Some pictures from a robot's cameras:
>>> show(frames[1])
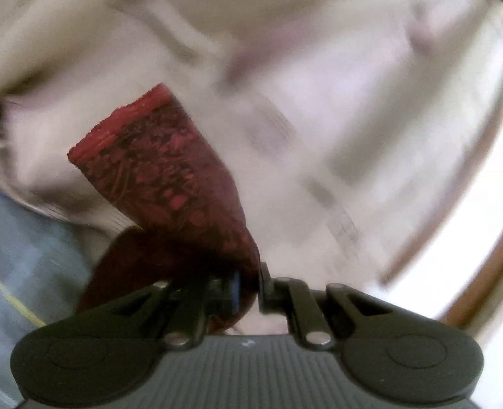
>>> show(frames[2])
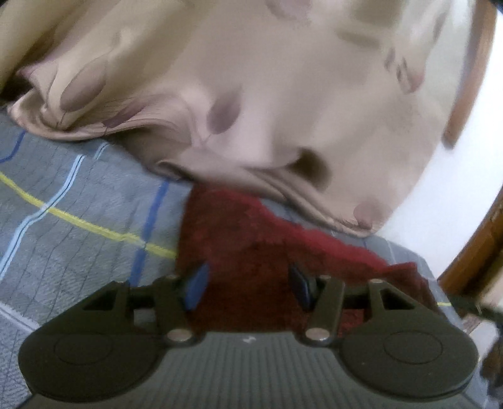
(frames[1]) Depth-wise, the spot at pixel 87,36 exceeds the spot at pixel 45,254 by 3.5cm.
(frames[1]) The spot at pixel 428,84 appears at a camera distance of 36.7cm.
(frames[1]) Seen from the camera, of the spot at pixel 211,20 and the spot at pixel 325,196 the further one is the spot at pixel 325,196.
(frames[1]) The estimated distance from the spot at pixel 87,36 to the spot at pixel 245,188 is 37.6cm.
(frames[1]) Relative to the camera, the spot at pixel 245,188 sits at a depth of 38.0cm.
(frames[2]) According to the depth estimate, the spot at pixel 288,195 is 41.8cm from the camera.
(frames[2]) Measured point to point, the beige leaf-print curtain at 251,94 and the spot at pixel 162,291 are 32.2cm apart.
